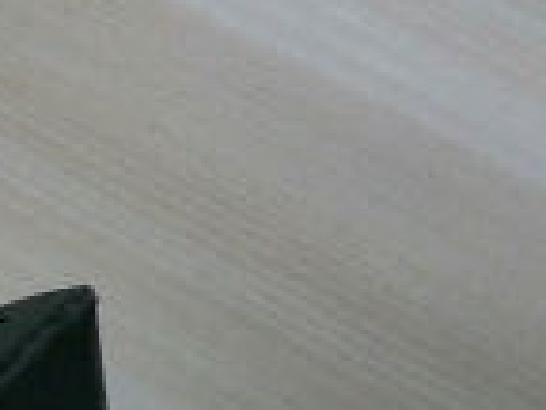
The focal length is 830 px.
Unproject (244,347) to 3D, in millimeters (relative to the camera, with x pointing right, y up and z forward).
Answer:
(-5, -27, 158)

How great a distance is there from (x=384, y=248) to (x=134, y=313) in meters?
0.050

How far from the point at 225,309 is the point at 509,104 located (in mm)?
72

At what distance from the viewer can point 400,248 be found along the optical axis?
0.161 m

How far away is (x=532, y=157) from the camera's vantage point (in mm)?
164

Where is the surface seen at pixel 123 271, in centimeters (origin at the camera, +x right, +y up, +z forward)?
(-2.8, -1.3, 16.8)

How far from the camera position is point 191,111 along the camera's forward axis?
17.9 cm

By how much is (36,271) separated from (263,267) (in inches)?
1.76

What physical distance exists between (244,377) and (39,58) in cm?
8.3

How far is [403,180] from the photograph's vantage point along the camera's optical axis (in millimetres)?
166

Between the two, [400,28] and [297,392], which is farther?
[400,28]

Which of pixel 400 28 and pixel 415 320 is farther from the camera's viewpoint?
pixel 400 28

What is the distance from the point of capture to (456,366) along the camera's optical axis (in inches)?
5.93

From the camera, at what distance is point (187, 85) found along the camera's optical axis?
7.14 inches

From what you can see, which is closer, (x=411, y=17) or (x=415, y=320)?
(x=415, y=320)

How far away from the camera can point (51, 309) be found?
86 mm

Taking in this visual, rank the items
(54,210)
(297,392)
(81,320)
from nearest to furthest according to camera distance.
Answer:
(81,320) → (297,392) → (54,210)

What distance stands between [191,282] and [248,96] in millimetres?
41

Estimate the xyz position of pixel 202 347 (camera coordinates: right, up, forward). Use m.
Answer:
(-0.013, -0.027, 0.160)

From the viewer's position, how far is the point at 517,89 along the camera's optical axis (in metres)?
0.170

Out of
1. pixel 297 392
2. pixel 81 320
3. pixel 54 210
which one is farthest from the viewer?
pixel 54 210

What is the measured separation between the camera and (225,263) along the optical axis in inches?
6.51

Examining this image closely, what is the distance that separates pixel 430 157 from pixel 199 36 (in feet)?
0.187
